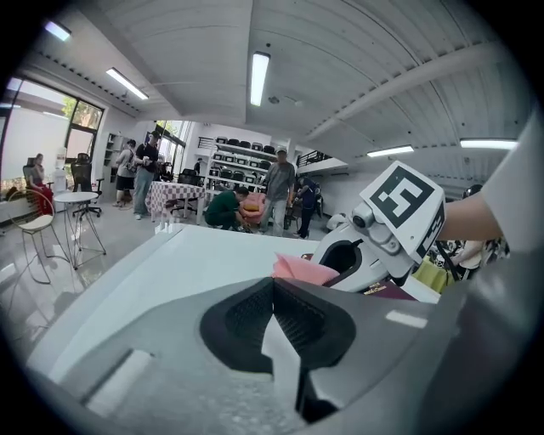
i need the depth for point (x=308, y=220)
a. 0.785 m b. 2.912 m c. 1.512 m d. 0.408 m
b.
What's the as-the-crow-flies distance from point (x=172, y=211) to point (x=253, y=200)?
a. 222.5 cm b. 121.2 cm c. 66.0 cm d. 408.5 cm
a.
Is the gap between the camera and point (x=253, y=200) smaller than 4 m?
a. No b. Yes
b.
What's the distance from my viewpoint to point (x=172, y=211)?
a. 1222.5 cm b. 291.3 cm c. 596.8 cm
b.
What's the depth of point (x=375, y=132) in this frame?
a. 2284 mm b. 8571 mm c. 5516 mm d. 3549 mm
a.
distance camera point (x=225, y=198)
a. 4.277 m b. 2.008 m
b.
